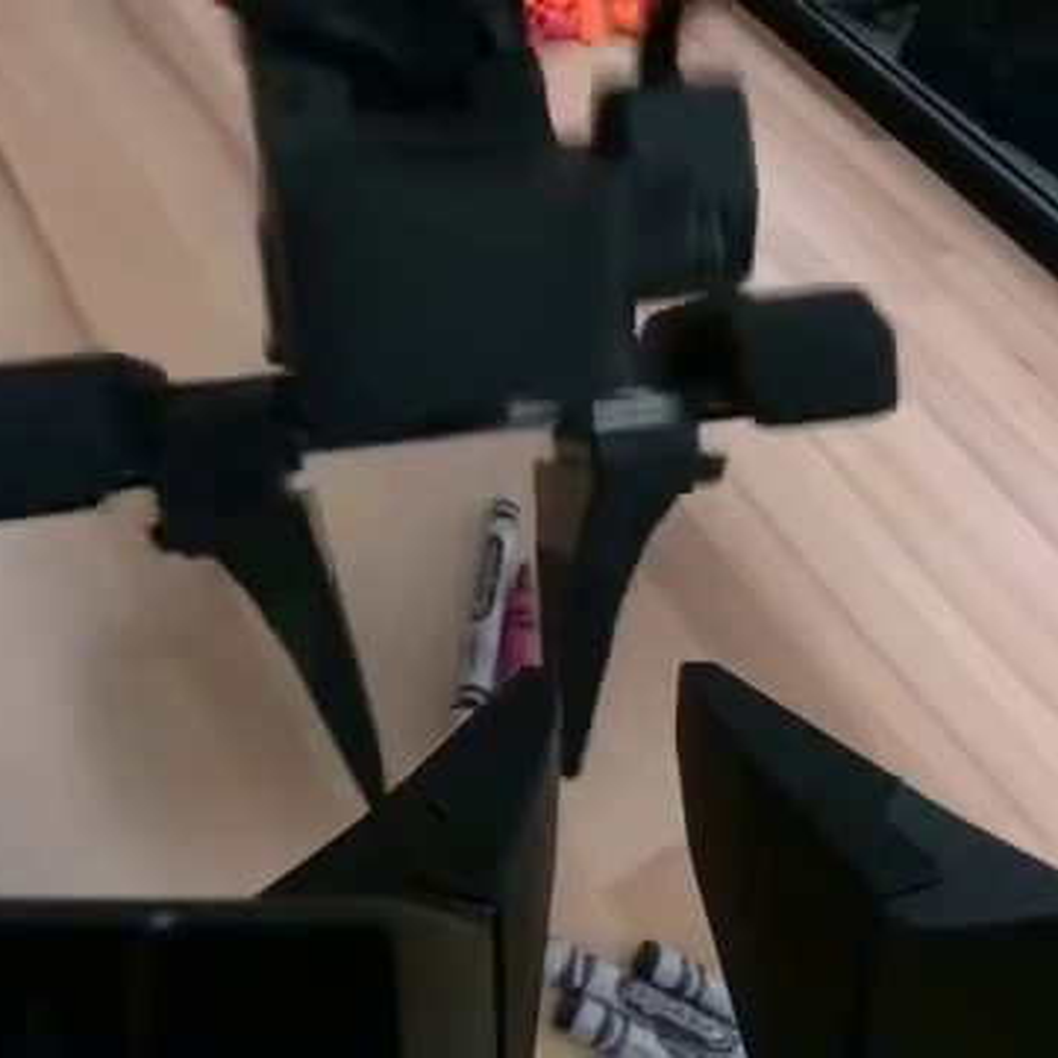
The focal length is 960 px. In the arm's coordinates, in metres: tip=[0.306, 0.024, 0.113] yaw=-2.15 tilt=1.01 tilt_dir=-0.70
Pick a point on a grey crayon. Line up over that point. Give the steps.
Grey crayon: pixel (671, 971)
Going straight down, the gripper lands at: (477, 962)
Offset right in the picture ~ 0.043 m
Offset up in the picture ~ -0.002 m
Picture right, in the arm's axes = (cos(yaw), sin(yaw)) = (cos(-2.15), sin(-2.15)) = (-0.547, -0.837)
Picture up, in the arm's axes = (-sin(yaw), cos(yaw)) = (0.837, -0.547)
Move = offset right * picture right + offset up * picture up = 0.043 * (-0.547, -0.837) + (-0.002) * (0.837, -0.547) = (-0.025, -0.035) m
New position = tip + move = (0.306, 0.024) + (-0.025, -0.035) = (0.281, -0.011) m
Distance to move = sqrt((-0.025)**2 + (-0.035)**2) = 0.043 m
Already lined up (within 0.02 m)? 0.043 >= 0.02, so no
